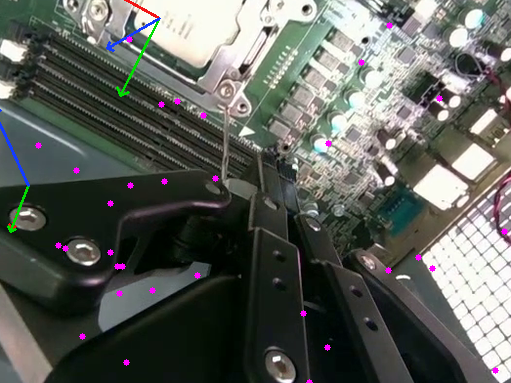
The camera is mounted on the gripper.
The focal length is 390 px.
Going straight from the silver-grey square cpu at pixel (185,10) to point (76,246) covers 13.9 centimetres.
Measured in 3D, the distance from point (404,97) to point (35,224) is 18.6 centimetres.
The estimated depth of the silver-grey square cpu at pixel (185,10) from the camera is 17.4 centimetres.
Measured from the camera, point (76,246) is 7.0 centimetres away.
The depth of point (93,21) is 17.9 centimetres.
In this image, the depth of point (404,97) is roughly 20.3 centimetres.
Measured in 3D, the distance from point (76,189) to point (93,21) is 13.0 centimetres.
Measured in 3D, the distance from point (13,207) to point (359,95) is 16.5 centimetres.
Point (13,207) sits 7.0 centimetres from the camera.
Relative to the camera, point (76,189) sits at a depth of 8.3 centimetres.
